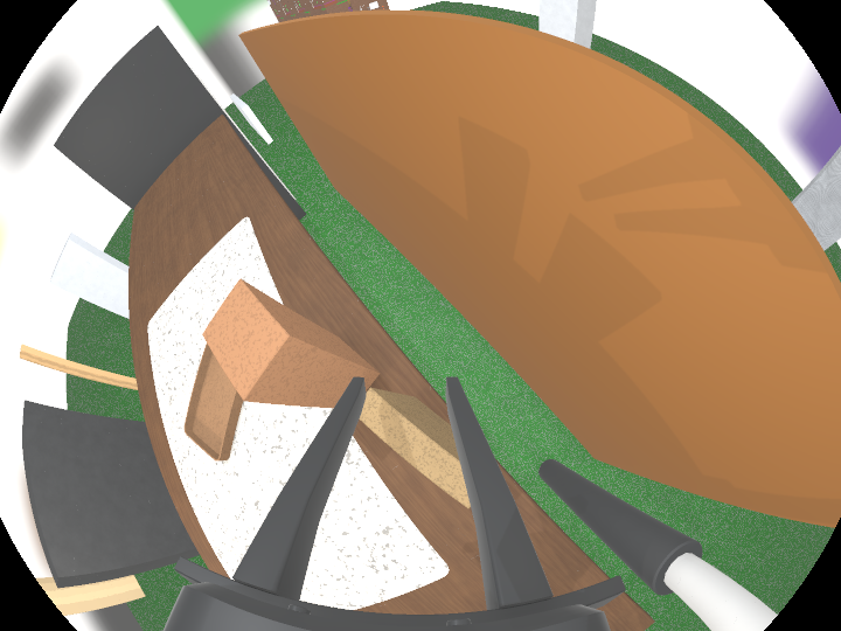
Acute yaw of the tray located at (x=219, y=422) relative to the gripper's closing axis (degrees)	72
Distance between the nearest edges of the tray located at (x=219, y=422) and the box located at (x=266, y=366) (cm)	10.7
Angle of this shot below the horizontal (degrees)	69
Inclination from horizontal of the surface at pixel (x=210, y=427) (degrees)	0
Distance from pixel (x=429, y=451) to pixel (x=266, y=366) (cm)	11.6
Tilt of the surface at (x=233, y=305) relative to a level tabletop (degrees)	0
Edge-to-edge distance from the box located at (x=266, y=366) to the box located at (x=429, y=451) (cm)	5.1
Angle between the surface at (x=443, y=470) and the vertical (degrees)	90
